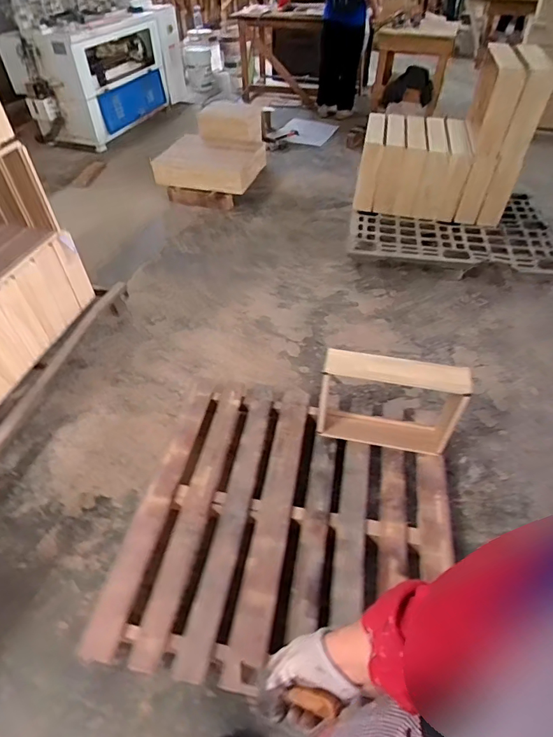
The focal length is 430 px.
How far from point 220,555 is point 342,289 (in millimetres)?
1502

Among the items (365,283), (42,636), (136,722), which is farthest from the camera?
(365,283)

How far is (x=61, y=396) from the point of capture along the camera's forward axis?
177.0 centimetres

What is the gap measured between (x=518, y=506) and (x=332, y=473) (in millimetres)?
647

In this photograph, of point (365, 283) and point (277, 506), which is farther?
point (365, 283)

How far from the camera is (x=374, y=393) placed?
5.998 feet

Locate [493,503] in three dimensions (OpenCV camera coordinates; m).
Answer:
(0.742, 0.463, 1.457)

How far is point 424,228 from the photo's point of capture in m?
2.474

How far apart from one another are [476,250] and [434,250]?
23.3 centimetres

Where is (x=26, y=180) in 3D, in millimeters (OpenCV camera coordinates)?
(-953, -718, 1625)

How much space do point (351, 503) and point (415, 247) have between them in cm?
161.1

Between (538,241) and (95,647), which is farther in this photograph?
(538,241)

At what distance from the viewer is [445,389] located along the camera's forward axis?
125.2cm

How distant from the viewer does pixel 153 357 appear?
194.1 cm

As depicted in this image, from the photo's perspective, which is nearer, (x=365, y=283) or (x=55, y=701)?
(x=55, y=701)

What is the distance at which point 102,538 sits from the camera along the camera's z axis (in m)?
1.411

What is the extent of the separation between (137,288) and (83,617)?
4.886ft

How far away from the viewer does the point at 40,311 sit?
5.629ft

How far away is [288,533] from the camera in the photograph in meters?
1.318

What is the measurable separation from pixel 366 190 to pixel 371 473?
1812mm

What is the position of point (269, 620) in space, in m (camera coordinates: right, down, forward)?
(-0.020, 0.673, 1.138)

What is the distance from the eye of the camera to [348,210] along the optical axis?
2.534 m

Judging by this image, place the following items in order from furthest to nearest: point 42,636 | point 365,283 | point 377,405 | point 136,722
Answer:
point 365,283 → point 377,405 → point 42,636 → point 136,722
